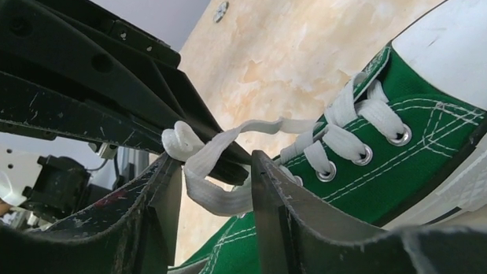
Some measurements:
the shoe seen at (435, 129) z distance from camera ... 13.3 centimeters
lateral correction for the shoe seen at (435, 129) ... Right
